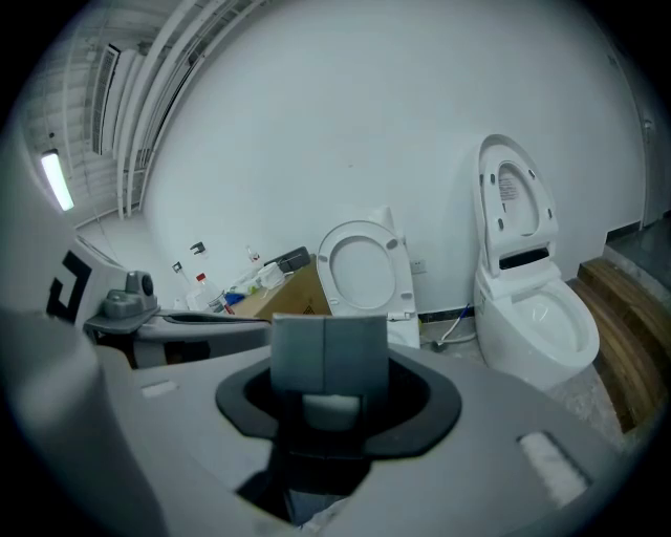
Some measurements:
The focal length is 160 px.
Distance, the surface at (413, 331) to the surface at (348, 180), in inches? Looks like 28.7 in.
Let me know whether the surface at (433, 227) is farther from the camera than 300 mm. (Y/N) Y
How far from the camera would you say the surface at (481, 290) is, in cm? About 54.8 cm.
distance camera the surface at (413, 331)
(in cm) Estimated at 53.2 cm.
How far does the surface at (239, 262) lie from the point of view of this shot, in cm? The surface at (239, 262) sits about 126.4 cm away.
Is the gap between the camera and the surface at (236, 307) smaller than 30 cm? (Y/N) N
